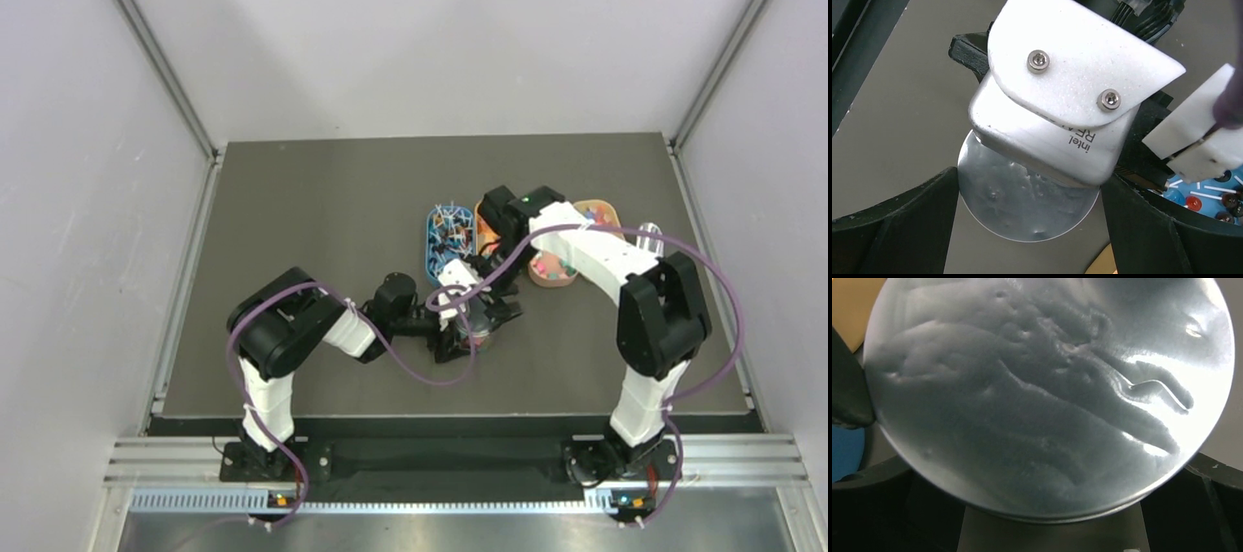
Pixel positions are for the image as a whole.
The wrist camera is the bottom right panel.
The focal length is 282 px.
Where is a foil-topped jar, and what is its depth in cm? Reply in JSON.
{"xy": [1047, 374], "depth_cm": 6.3}
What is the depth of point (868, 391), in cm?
6.2
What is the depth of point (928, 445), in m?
0.06
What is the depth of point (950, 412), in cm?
6.0
